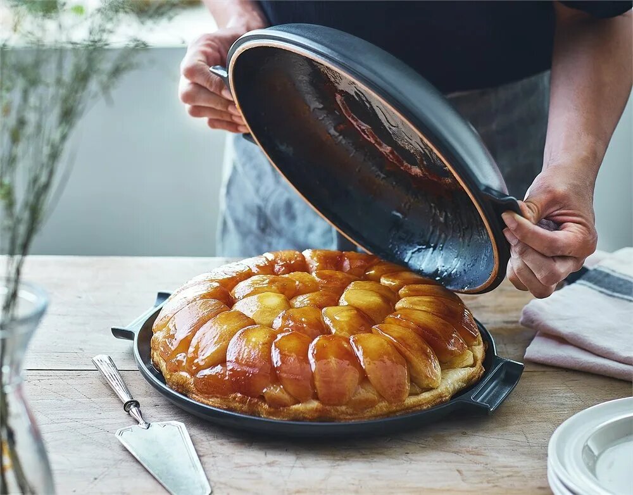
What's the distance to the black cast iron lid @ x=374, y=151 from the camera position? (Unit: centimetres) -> Approximately 96.7 cm.
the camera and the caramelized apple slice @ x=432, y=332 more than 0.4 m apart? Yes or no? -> yes
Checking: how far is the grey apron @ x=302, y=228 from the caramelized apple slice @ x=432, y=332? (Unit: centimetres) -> 42.0 cm
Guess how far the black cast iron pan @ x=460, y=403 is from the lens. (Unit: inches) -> 32.8 in from the camera.
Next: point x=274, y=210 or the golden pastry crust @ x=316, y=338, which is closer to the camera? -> Should be the golden pastry crust @ x=316, y=338.
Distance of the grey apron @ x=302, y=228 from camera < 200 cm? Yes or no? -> yes
